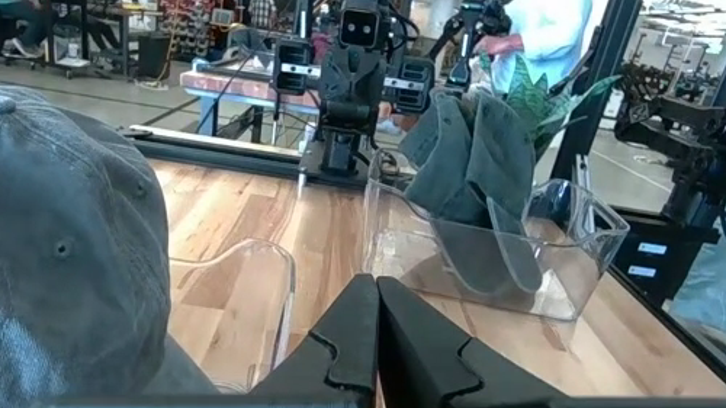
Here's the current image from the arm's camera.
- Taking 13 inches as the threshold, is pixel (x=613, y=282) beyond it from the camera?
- Yes.
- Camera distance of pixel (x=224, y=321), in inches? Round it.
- Around 14 inches.
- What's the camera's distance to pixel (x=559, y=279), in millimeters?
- Around 479 millimeters.
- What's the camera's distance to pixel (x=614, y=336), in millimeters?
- Around 438 millimeters.
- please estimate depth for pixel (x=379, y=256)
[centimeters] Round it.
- Around 49 centimeters.
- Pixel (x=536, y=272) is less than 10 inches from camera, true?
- No.
